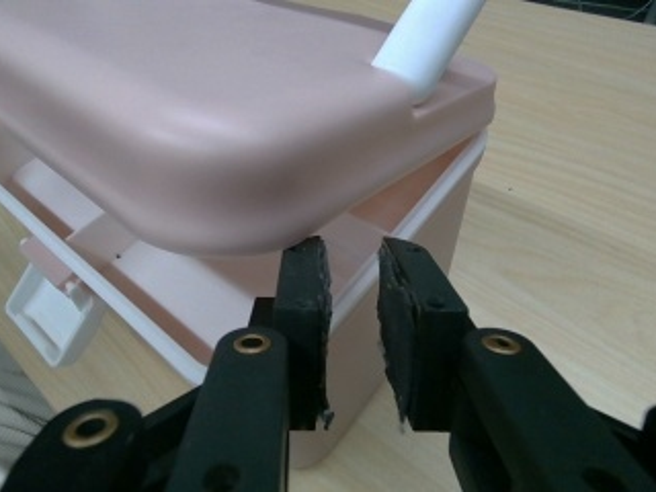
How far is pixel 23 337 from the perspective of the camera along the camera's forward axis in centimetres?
29.7

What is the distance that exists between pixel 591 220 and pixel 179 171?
1.019 feet

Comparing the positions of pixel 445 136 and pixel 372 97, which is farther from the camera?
pixel 445 136

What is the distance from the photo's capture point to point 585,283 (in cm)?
28.3

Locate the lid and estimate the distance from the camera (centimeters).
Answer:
(165, 113), 8.6 centimeters

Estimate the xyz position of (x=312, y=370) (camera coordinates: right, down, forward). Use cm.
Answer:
(-0.3, 2.2, 7.7)

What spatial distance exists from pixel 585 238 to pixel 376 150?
24.8 cm

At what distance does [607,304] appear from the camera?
273 millimetres

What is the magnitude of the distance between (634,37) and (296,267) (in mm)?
514

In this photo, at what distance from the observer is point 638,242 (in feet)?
0.976

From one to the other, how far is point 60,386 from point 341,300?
0.770ft

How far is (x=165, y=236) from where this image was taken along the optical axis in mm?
107

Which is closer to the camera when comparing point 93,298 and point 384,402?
point 93,298

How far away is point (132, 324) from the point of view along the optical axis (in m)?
0.139

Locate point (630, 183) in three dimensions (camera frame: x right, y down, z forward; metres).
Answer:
(0.220, -0.046, 0.330)

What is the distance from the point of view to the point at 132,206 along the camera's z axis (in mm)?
115

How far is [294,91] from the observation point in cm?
9.8

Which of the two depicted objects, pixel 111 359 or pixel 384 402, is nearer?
pixel 384 402
